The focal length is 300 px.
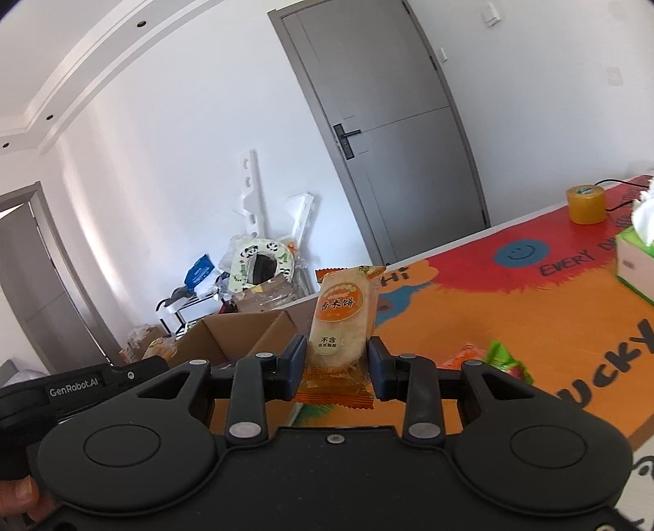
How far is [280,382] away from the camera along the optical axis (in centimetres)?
9.5

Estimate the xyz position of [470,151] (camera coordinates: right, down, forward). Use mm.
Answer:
(857, -755, 1713)

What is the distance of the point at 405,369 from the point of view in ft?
0.320

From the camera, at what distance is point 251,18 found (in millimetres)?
1423

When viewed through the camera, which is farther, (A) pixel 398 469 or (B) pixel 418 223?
(B) pixel 418 223

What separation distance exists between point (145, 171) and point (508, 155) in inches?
90.20

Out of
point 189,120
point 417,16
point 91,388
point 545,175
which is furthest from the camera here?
point 189,120

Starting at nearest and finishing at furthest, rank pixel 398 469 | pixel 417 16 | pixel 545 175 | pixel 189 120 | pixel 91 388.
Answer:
1. pixel 398 469
2. pixel 91 388
3. pixel 545 175
4. pixel 417 16
5. pixel 189 120

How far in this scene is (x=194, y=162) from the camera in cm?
178.8

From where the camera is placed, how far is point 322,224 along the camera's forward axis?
6.358ft

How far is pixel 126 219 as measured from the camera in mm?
1939

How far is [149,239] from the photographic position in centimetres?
200.0

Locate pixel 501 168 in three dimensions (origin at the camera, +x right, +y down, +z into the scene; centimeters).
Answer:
(88.6, -54.8, 140.5)

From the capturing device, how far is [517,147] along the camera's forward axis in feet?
3.775

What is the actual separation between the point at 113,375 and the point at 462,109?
1.969m

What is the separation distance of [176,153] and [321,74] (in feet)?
3.566

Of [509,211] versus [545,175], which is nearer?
[545,175]

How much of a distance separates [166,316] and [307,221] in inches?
49.97

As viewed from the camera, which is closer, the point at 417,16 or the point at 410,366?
the point at 410,366

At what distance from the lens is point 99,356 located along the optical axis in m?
2.107

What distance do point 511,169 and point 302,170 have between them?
121.3 centimetres

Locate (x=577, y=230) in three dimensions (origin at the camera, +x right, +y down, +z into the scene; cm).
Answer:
(40.0, -6.6, 38.8)

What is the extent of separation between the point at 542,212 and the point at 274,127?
64.45 inches
